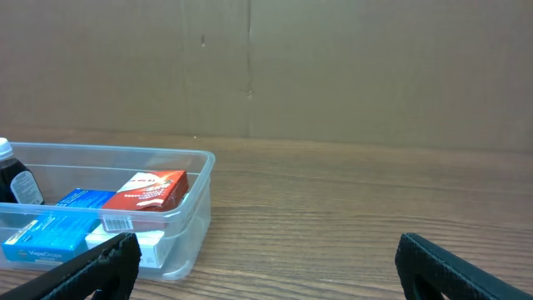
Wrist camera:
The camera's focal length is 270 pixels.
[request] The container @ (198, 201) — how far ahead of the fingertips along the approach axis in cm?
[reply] Approximately 16.8 cm.
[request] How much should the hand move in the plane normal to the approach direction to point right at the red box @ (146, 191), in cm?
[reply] Left 13.9 cm, down 10.5 cm.
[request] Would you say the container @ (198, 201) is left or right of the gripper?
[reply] Left.
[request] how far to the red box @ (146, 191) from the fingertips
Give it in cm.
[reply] Approximately 26.1 cm.
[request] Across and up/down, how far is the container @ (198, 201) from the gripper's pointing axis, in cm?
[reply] Left 7.1 cm, down 10.0 cm.
